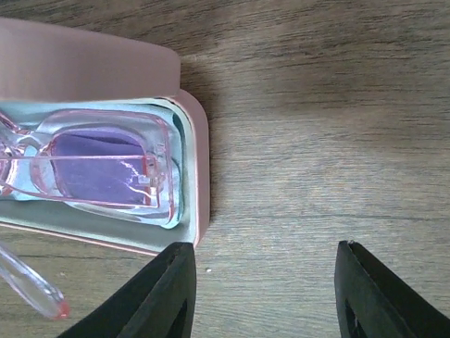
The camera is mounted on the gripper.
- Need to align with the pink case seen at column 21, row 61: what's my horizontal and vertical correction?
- 4.3cm to the left and 5.6cm up in the gripper's own frame.
